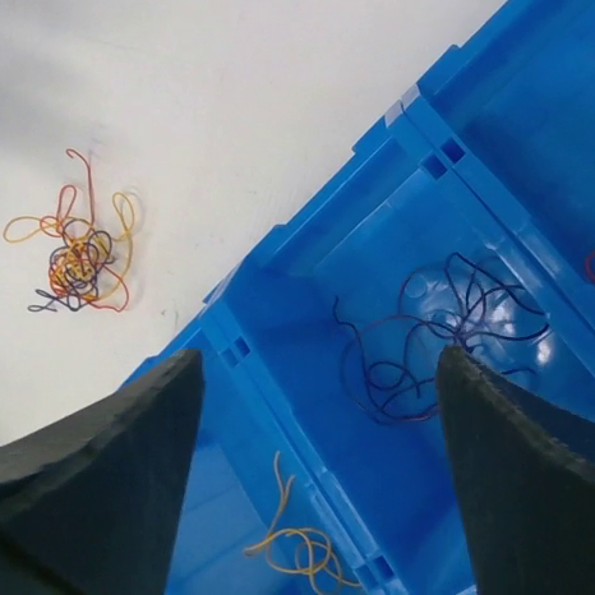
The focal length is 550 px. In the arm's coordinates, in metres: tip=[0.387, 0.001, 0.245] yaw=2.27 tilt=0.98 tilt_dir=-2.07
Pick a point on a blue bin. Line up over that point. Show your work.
Blue bin: pixel (527, 109)
Spot straight below the gripper: (492, 321)
Offset right in the image ≈ 0.023 m
Offset up in the image ≈ 0.133 m
Image right, in the arm's axes = (cos(yaw), sin(yaw)) = (cos(2.27), sin(2.27)) = (-0.644, 0.765)
Image up, in the arm's axes = (-sin(yaw), cos(yaw)) = (-0.765, -0.644)
Move = offset right * image right + offset up * image up = 0.023 * (-0.644, 0.765) + 0.133 * (-0.765, -0.644) = (-0.117, -0.068) m
New position = tip + move = (0.387, 0.001) + (-0.117, -0.068) = (0.270, -0.067) m
Length of the move = sqrt((-0.117)^2 + (-0.068)^2) = 0.135 m
Lined up to begin with (within 0.02 m)? 0.135 >= 0.02, so no
